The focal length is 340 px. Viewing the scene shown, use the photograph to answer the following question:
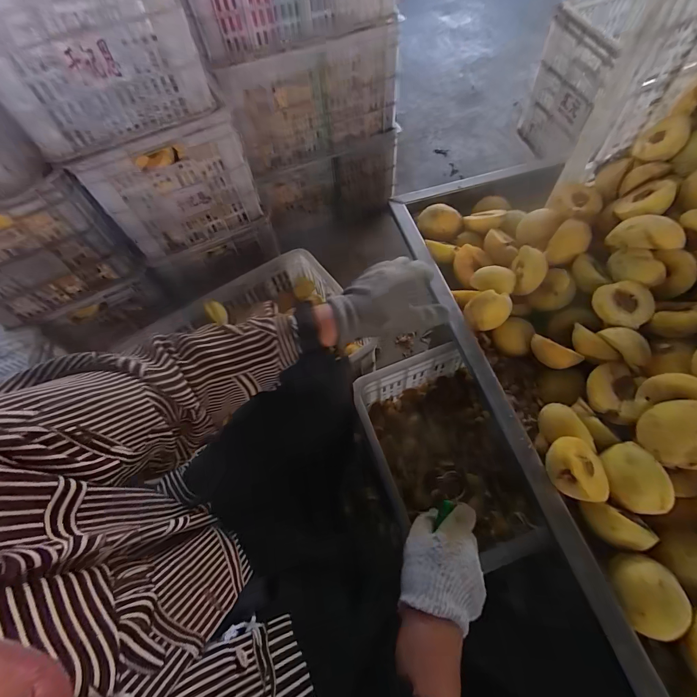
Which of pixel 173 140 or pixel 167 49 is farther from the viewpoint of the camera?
pixel 173 140

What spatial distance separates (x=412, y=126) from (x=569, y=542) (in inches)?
67.81

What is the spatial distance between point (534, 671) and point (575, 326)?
1.831ft

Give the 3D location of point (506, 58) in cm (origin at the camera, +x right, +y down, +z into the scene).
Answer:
(85.7, -156.6, 183.1)

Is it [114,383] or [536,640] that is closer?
[114,383]

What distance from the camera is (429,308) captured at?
418mm

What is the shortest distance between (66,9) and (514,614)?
1.28 metres

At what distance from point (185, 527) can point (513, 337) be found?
47.4 cm

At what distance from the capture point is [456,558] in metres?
0.35

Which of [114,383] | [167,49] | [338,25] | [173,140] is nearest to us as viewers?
[114,383]

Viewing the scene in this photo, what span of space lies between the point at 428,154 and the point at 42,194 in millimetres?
1372

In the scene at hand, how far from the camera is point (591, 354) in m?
0.46

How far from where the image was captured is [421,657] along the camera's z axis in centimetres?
29.7

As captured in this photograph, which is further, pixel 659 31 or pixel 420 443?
pixel 420 443

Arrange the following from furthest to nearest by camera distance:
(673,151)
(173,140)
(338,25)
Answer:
(338,25) > (173,140) > (673,151)

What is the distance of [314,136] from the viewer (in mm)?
1001

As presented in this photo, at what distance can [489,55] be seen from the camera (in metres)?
1.88

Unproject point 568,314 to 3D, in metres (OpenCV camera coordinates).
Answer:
(0.324, -0.051, 0.499)

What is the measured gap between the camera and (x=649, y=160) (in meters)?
0.49

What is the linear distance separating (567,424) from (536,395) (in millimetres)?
83

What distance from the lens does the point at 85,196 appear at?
0.73 meters

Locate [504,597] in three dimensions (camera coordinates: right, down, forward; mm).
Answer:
(321, 513, 696)

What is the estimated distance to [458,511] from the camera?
0.39 meters
